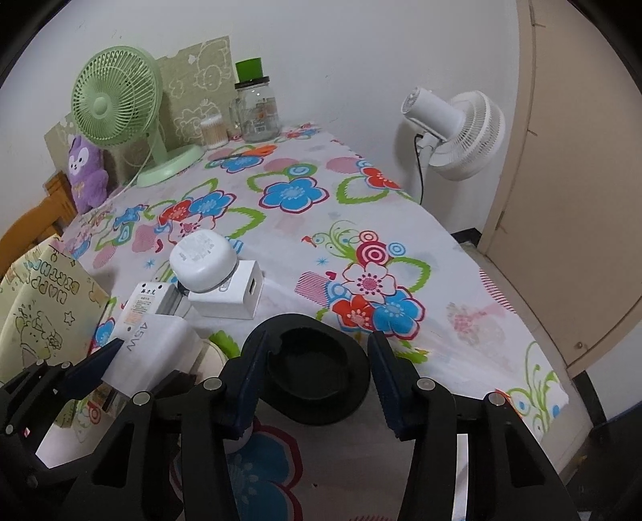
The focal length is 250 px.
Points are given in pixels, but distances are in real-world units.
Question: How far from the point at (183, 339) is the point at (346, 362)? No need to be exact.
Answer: 9 cm

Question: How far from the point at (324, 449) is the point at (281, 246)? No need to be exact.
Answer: 17 cm

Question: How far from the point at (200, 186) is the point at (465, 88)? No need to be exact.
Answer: 88 cm

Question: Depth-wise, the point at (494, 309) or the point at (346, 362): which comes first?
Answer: the point at (346, 362)

